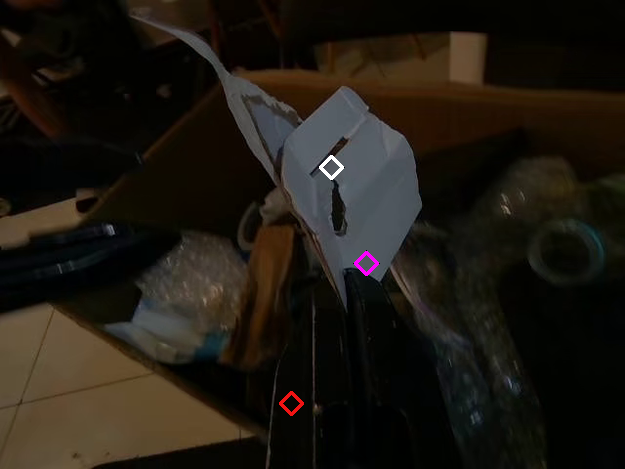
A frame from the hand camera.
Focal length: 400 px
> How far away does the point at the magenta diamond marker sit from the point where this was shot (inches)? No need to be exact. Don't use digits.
Five inches
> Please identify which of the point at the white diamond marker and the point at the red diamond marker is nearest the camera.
The point at the red diamond marker
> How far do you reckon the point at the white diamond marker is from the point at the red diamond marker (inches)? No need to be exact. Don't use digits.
Three inches
